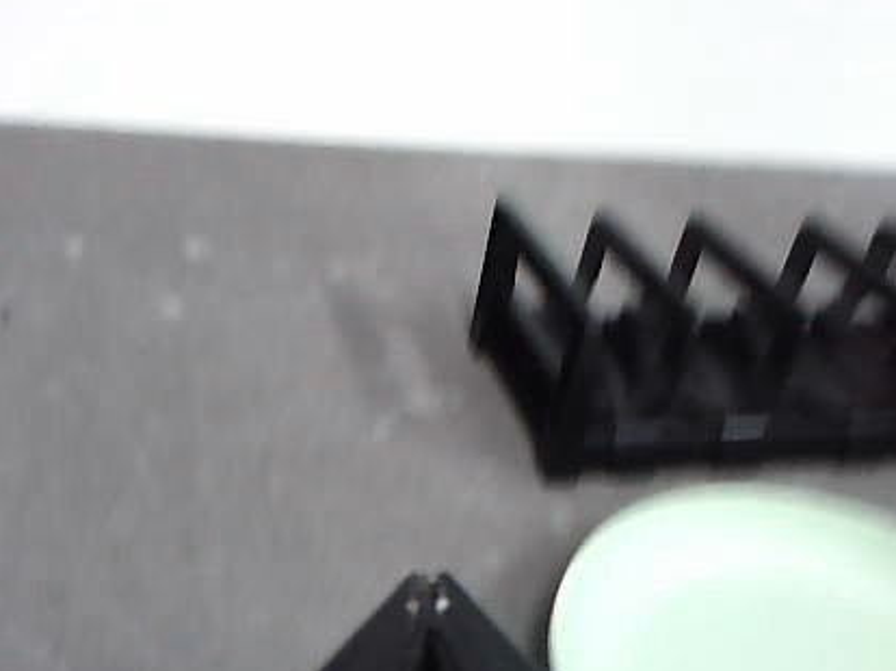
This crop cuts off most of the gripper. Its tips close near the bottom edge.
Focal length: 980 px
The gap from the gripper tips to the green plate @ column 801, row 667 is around two hundred sixty-seven millimetres.
